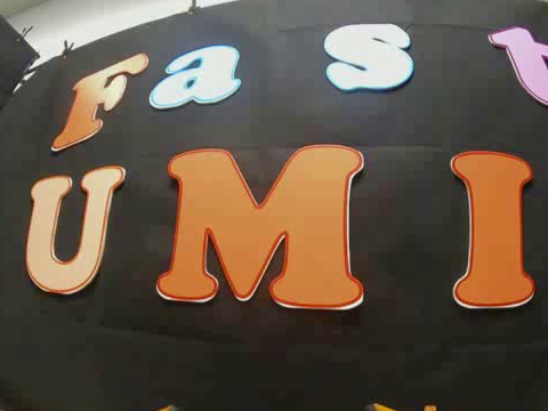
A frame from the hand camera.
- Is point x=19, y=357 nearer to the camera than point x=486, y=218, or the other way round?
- point x=486, y=218
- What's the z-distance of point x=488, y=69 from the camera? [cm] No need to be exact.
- 61 cm
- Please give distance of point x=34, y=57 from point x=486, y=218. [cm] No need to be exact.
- 165 cm
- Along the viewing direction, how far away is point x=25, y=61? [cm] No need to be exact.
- 111 cm
